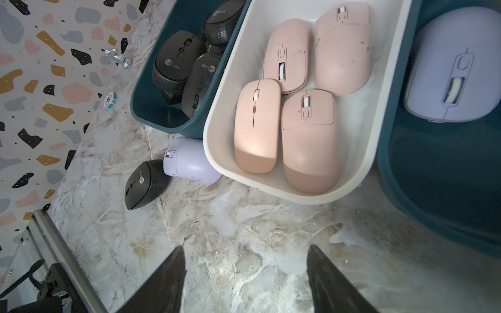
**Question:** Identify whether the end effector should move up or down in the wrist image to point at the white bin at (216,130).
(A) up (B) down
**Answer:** A

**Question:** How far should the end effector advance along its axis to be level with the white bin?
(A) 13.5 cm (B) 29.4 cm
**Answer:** A

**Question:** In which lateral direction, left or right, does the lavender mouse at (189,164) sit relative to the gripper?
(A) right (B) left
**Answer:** B

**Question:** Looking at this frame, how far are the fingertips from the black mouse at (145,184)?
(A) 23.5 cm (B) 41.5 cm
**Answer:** A

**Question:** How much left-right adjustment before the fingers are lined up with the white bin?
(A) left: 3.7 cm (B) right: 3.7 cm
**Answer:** A

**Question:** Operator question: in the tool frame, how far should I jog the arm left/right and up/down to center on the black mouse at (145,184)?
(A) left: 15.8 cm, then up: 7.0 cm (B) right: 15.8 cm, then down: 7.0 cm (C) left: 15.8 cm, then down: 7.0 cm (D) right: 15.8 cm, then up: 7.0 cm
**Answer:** C

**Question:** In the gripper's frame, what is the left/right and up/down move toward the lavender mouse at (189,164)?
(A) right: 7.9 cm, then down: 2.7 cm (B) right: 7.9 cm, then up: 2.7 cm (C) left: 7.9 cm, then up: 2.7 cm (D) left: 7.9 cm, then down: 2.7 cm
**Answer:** D

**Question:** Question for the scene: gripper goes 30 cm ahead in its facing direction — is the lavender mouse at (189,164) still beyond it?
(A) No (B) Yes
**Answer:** A

